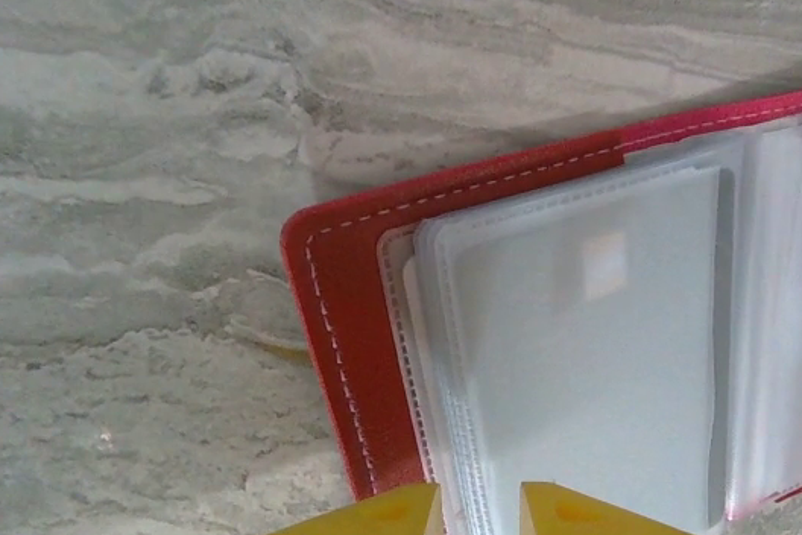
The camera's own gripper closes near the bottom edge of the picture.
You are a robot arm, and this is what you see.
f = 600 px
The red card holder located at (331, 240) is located 4.8 centimetres from the end effector's fingertips.
